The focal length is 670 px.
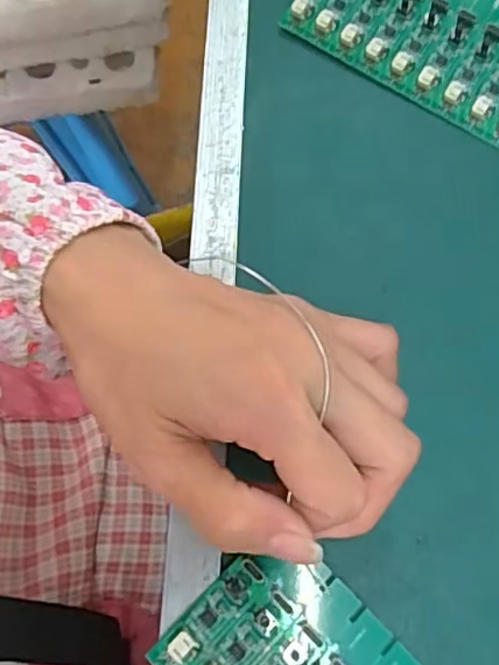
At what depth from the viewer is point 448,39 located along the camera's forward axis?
0.971 feet

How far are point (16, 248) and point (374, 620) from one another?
0.583ft

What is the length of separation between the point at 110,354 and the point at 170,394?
0.027 m

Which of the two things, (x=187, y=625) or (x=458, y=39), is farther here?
(x=458, y=39)

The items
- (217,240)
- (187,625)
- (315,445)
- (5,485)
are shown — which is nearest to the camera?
(315,445)

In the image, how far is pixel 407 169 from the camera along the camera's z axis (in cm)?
29.0

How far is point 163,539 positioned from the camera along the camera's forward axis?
412 mm

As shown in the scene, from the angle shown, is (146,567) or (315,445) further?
(146,567)

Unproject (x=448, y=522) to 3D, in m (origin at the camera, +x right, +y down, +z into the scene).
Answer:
(0.074, 0.069, 0.252)

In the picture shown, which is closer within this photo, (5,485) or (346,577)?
(346,577)

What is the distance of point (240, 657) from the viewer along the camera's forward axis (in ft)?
0.780

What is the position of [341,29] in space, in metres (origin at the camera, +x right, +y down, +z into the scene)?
(0.043, -0.144, 0.302)

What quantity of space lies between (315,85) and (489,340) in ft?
0.462

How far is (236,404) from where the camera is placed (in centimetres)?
19.7

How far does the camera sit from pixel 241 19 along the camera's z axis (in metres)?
0.312

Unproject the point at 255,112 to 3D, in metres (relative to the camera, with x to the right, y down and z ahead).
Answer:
(0.003, -0.103, 0.303)

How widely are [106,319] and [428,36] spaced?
20.1cm

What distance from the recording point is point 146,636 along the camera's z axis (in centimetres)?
40.6

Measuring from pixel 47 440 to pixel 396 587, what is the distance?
0.237m

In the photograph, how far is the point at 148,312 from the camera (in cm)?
21.8

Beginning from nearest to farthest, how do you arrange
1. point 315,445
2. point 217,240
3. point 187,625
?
point 315,445 → point 187,625 → point 217,240

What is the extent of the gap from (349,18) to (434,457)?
0.204 m

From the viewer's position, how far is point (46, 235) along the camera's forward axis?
0.232m
